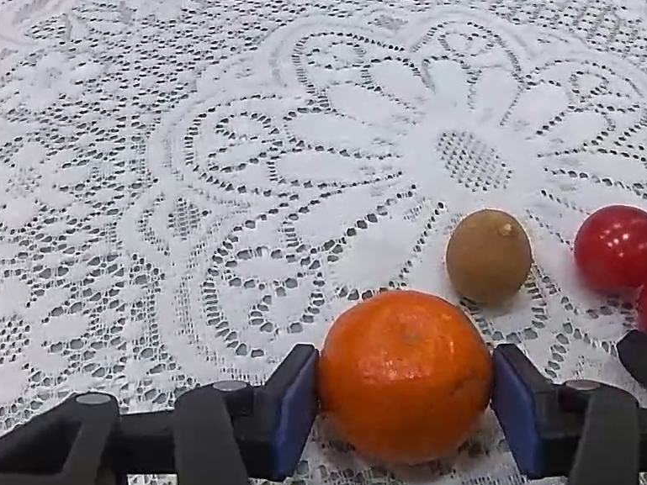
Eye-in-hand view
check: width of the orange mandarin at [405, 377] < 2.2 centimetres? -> no
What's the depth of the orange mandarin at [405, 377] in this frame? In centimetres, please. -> The depth is 13.0 centimetres.
